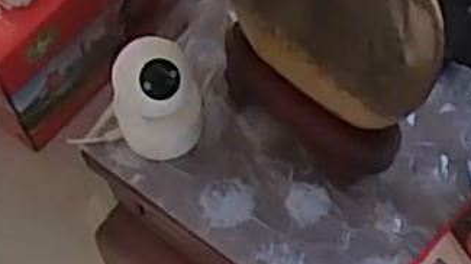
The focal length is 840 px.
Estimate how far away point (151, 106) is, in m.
0.775
